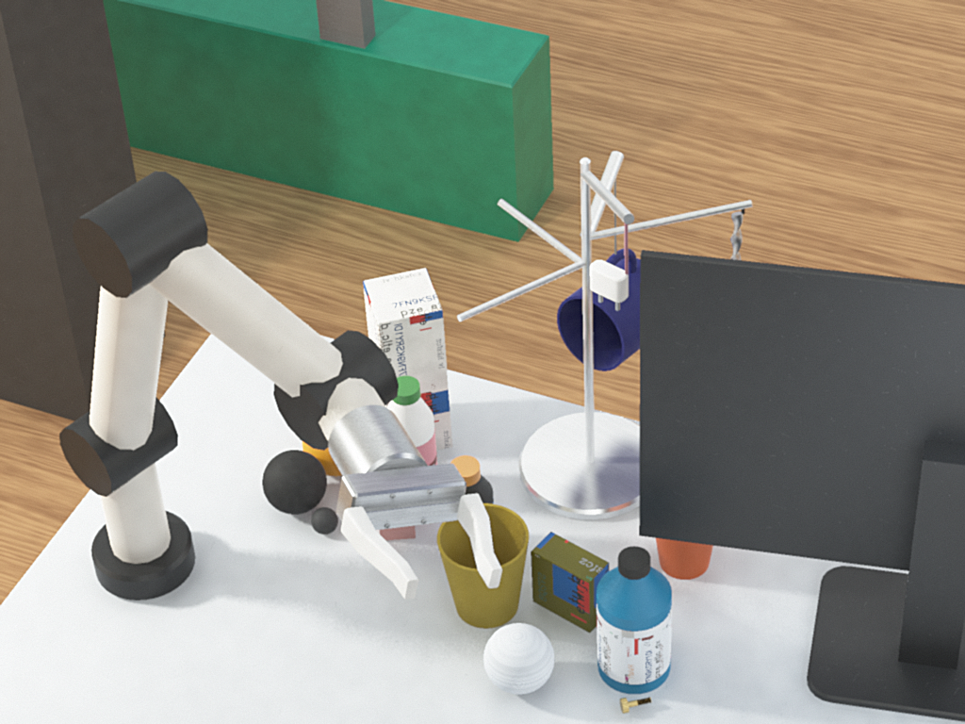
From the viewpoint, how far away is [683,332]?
1961mm

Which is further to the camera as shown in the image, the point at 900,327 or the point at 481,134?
the point at 481,134

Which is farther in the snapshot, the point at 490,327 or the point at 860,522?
the point at 490,327

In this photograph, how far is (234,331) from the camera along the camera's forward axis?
1953 millimetres

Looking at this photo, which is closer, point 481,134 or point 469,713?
point 469,713

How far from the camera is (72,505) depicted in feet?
12.095

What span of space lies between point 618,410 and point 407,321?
1.561 metres

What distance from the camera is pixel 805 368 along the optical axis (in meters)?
1.959

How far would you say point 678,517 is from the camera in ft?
6.950

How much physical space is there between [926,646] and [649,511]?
0.289m

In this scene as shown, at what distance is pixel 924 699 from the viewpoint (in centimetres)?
211.2

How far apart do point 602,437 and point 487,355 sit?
153.5 centimetres

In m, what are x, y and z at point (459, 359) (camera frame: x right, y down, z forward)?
(-0.040, -0.004, 3.905)

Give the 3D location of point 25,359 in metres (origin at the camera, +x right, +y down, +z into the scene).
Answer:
(-0.761, -0.004, 3.773)

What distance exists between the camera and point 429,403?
2349 millimetres

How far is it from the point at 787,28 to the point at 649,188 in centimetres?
59.0

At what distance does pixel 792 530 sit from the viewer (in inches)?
82.56
